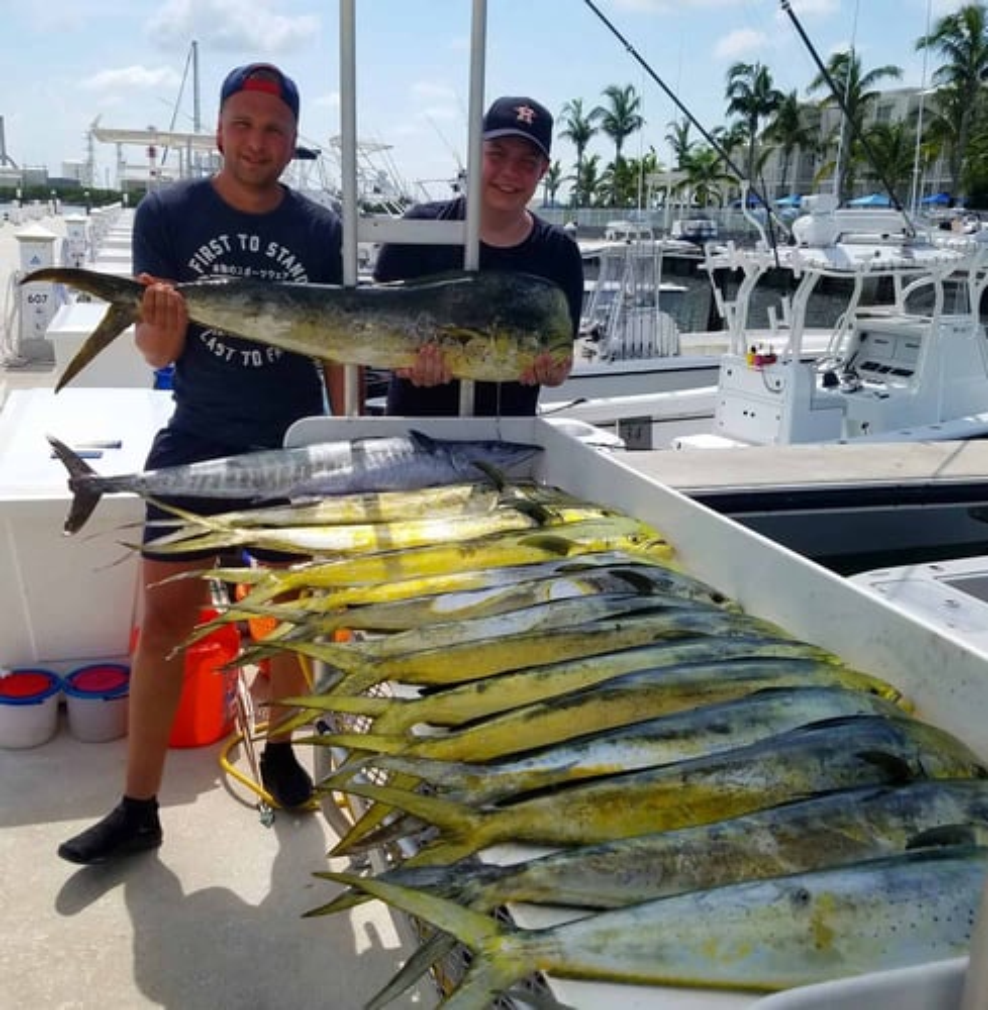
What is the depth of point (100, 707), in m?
3.664
